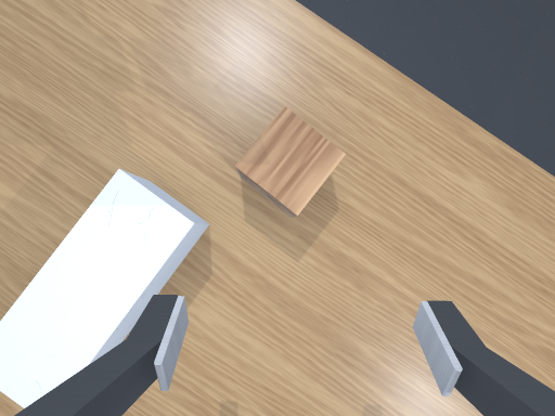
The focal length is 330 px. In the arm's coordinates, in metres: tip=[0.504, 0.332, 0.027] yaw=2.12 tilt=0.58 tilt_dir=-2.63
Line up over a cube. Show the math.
Cube: at (288, 163)
Spot straight below the gripper: (282, 267)
Offset right in the image ≈ 0.000 m
Offset up in the image ≈ 0.066 m
Image right, in the arm's axes = (cos(yaw), sin(yaw)) = (cos(2.12), sin(2.12)) = (-0.522, 0.853)
Image up, in the arm's axes = (-sin(yaw), cos(yaw)) = (-0.853, -0.522)
Move = offset right * image right + offset up * image up = 0.000 * (-0.522, 0.853) + 0.066 * (-0.853, -0.522) = (-0.056, -0.034) m
Target = tip + move = (0.504, 0.332) + (-0.056, -0.034) = (0.448, 0.298) m
Length of the move = sqrt((-0.056)^2 + (-0.034)^2) = 0.066 m
Lined up before moving (within 0.02 m)? 0.066 >= 0.02, so no
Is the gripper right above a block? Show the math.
Block: at (94, 285)
Spot straight below the gripper: (282, 267)
Offset right in the image ≈ -0.103 m
Offset up in the image ≈ -0.006 m
Image right, in the arm's axes = (cos(yaw), sin(yaw)) = (cos(2.12), sin(2.12)) = (-0.522, 0.853)
Image up, in the arm's axes = (-sin(yaw), cos(yaw)) = (-0.853, -0.522)
Move = offset right * image right + offset up * image up = -0.103 * (-0.522, 0.853) + (-0.006) * (-0.853, -0.522) = (0.059, -0.085) m
Target = tip + move = (0.504, 0.332) + (0.059, -0.085) = (0.563, 0.247) m
Length of the move = sqrt(0.059^2 + (-0.085)^2) = 0.103 m
Lined up (within 0.02 m)? 0.103 >= 0.02, so no
